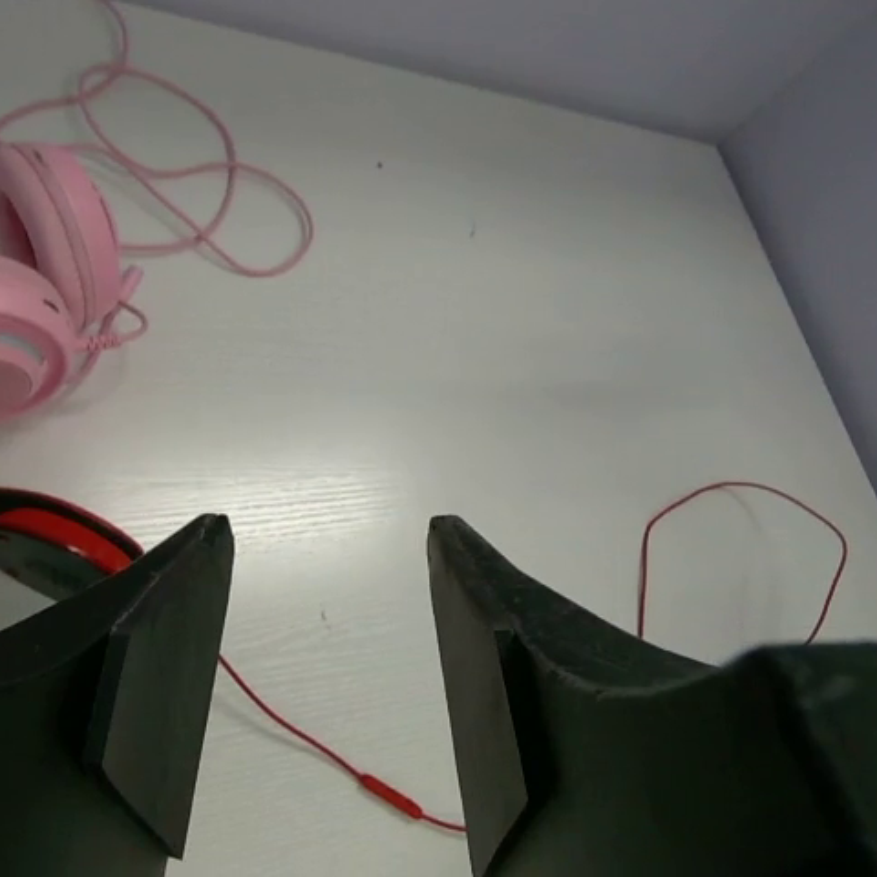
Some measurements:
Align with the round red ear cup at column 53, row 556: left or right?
left
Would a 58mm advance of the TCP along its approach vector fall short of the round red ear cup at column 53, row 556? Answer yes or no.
yes
